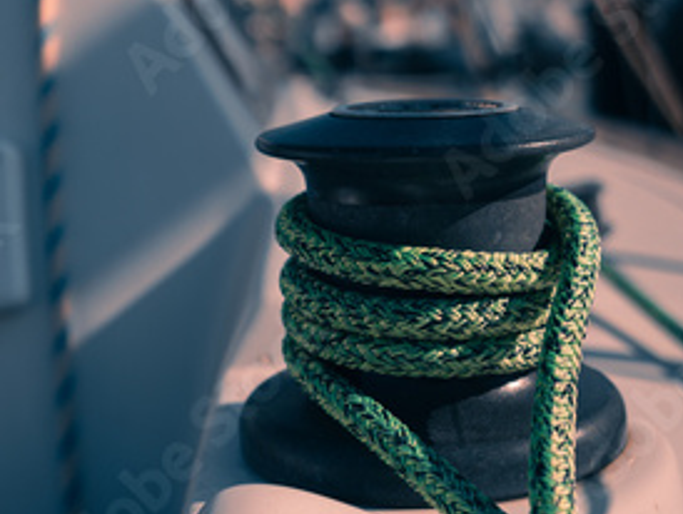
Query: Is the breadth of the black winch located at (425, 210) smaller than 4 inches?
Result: no
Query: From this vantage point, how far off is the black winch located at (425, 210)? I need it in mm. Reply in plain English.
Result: Relative to the camera, the black winch located at (425, 210) sits at a depth of 483 millimeters.
